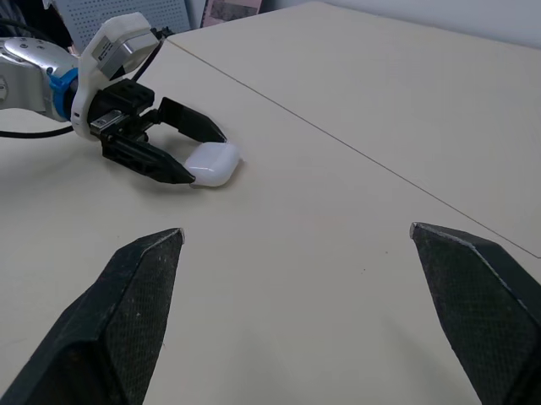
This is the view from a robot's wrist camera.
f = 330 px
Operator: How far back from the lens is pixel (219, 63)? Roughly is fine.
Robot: 52 centimetres
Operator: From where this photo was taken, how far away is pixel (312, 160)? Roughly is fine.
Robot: 30 centimetres
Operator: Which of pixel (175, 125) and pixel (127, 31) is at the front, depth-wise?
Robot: pixel (127, 31)
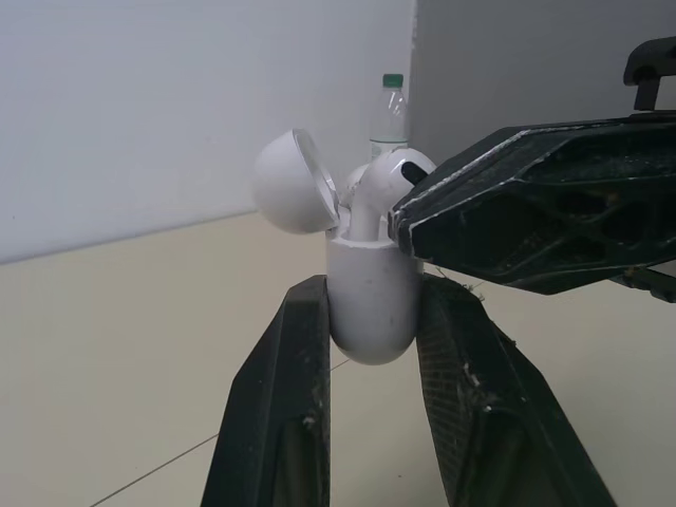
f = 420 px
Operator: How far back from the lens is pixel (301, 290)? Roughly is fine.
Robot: 8 centimetres
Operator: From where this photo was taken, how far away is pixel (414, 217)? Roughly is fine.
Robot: 7 centimetres
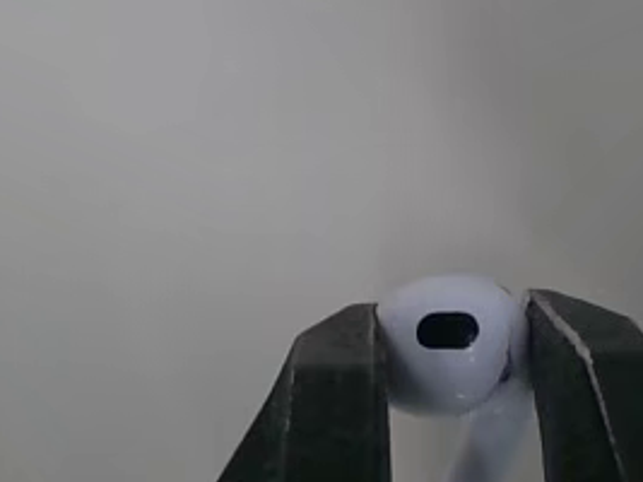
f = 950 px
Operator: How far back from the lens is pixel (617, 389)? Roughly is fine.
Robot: 7 centimetres
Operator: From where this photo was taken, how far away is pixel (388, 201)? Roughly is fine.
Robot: 12 centimetres
